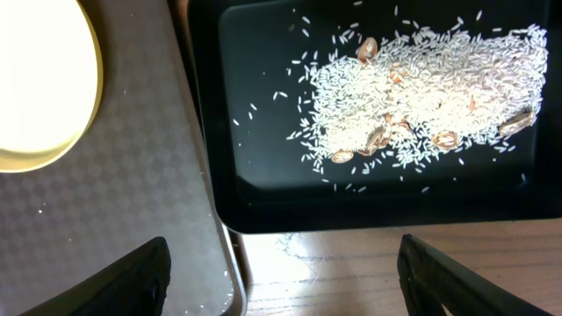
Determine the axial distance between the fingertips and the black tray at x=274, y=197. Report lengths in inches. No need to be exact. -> 6 inches
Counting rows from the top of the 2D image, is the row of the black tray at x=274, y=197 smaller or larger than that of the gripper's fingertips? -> smaller
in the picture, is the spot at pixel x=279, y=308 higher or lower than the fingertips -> lower
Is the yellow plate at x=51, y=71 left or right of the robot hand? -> left
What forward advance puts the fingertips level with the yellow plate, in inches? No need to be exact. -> 7 inches
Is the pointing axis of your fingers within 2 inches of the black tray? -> no
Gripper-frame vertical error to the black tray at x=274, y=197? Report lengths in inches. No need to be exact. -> down: 3 inches
